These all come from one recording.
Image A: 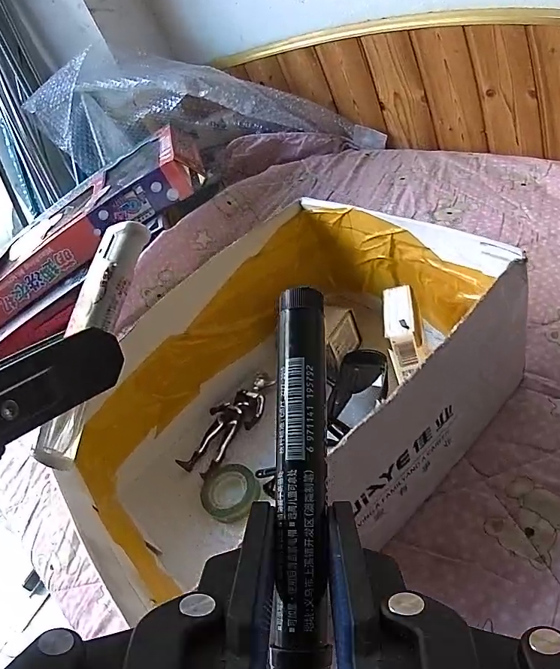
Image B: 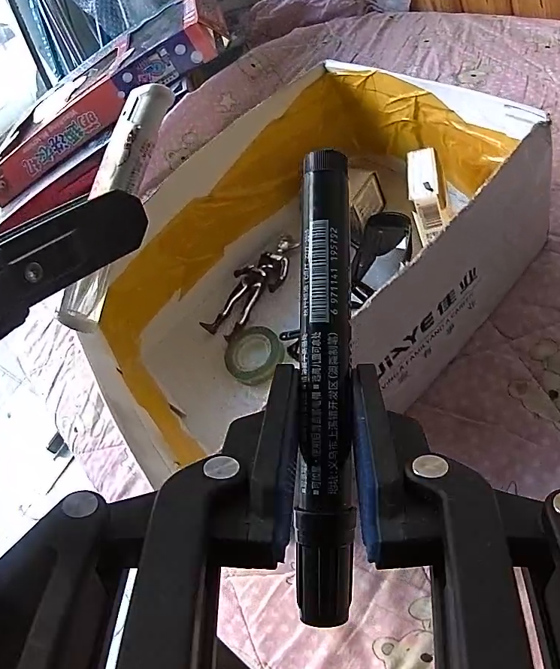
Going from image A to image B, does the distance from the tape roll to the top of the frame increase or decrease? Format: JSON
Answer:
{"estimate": "decrease"}
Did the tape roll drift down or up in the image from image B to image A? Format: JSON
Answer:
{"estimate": "down"}
